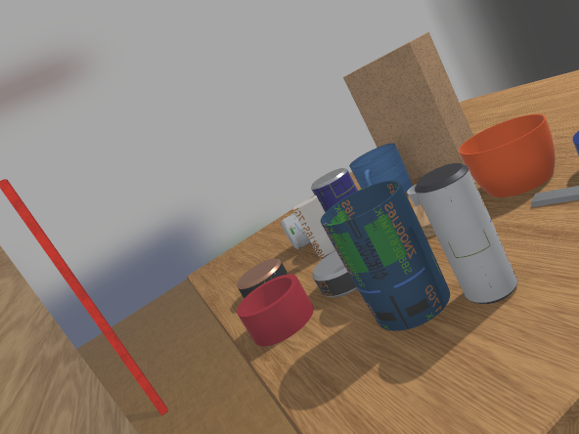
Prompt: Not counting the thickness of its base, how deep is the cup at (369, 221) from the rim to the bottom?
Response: 130 millimeters.

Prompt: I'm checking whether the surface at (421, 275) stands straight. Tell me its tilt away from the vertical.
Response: 1 degree.

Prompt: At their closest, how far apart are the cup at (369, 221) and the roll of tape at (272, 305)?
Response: 104 millimeters.

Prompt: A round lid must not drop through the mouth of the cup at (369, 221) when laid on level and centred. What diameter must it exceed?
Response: 87 millimeters.

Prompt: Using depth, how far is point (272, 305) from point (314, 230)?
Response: 220 millimeters.

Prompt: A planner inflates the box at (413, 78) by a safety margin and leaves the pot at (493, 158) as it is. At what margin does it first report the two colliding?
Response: 131 millimeters.

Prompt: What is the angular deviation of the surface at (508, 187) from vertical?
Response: 19 degrees.

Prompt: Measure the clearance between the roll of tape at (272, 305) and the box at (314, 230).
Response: 131 millimeters.

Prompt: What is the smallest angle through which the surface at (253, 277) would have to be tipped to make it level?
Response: 1 degree.

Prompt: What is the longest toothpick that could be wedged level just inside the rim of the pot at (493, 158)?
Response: 118 millimeters.

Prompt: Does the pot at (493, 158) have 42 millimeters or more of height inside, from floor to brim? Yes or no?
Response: Yes.

